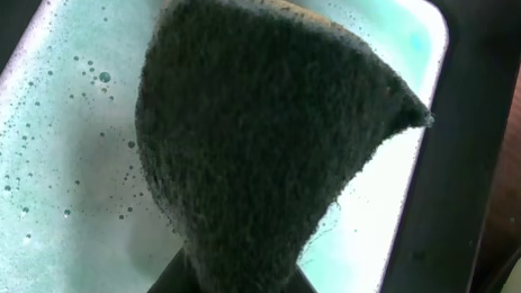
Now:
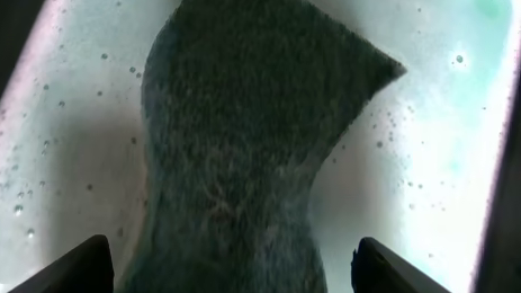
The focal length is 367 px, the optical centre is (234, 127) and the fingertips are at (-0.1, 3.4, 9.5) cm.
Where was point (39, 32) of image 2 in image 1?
[33, 31]
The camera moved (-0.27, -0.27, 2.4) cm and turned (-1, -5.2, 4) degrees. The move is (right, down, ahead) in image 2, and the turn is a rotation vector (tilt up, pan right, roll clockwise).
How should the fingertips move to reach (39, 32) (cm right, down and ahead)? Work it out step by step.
Match in image 1: (33, 31)
Lens distortion: small, but the shift is too small to rely on once the turn is undone
Depth ≈ 11.3 cm
Right of the camera = (x − centre x) × depth ÷ focal length = (39 − 234) × 11.3 ÷ 367 = -6.0 cm
Down from the camera = (y − centre y) × depth ÷ focal length = (32 − 127) × 11.3 ÷ 367 = -2.9 cm
From the fingertips = (right, down, depth) − fingertips = (-6.0, -2.9, 11.3) − (-0.1, 3.4, 9.5) = (-5.9, -6.3, 1.8) cm
Between the fingers? no
